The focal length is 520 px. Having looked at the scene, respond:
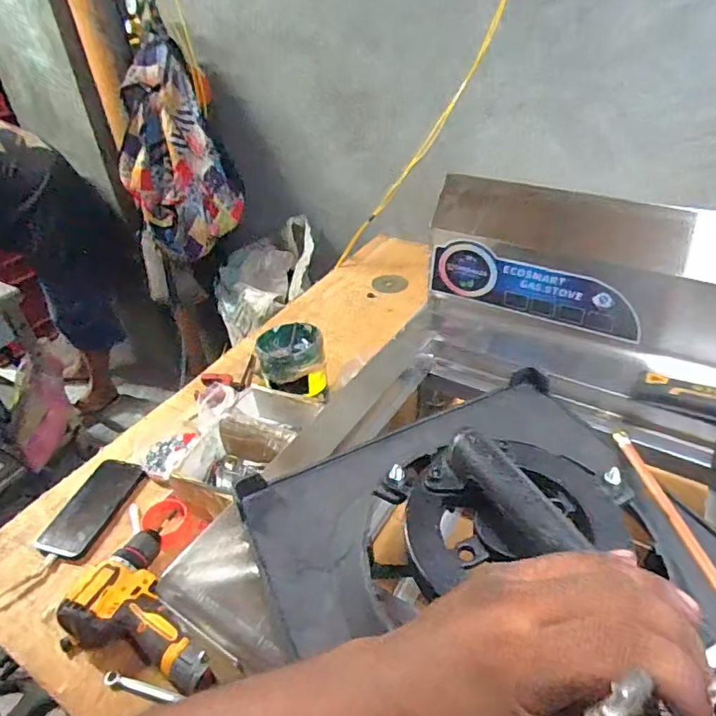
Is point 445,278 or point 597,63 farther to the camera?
point 597,63

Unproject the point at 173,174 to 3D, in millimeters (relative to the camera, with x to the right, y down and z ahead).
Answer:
(-485, -482, 1369)

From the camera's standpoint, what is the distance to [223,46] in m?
1.361

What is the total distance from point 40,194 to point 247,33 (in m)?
0.820

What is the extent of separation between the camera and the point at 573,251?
0.534 m

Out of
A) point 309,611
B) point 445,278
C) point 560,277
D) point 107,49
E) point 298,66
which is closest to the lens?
point 309,611

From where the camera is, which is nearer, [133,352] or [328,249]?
[328,249]

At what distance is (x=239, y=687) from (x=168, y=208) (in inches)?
53.17

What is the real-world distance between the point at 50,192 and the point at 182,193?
1.915ft

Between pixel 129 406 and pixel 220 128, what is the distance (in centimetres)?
130.4

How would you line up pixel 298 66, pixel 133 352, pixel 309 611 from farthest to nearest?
pixel 133 352, pixel 298 66, pixel 309 611

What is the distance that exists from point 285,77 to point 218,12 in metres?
0.238

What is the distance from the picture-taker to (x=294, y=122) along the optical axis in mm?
1397

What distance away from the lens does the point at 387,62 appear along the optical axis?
48.83 inches

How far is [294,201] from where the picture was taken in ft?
5.022

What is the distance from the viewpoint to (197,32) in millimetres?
1342

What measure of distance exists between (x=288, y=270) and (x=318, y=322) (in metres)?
0.454

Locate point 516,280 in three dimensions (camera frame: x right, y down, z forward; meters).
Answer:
(0.175, -0.086, 0.579)

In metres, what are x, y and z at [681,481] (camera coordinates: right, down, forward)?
(0.278, 0.107, 0.450)

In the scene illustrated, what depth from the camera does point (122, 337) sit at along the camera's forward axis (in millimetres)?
2070

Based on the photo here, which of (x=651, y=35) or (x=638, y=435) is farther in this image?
(x=651, y=35)

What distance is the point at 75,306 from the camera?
74.58 inches

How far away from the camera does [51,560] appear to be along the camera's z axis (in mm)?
718
